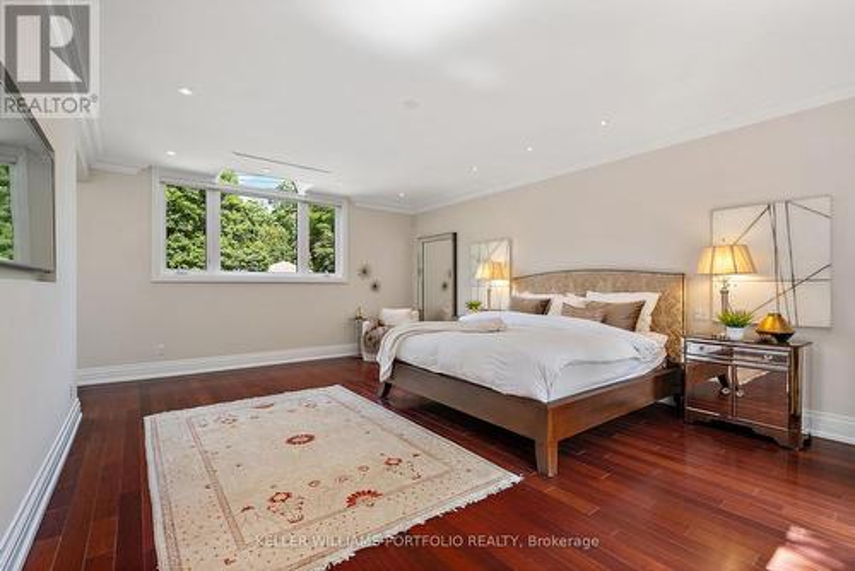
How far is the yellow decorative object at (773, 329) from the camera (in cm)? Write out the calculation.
Endpoints: (760, 319), (792, 335)
Actual span ≈ 26.3 cm
Apparent span = √((792 - 760)² + (335 - 319)²) = 36 px
Focal length ≈ 390 px
Distance = focal length × actual span / apparent span = 390 × 26.3 / 36 = 284.9 cm
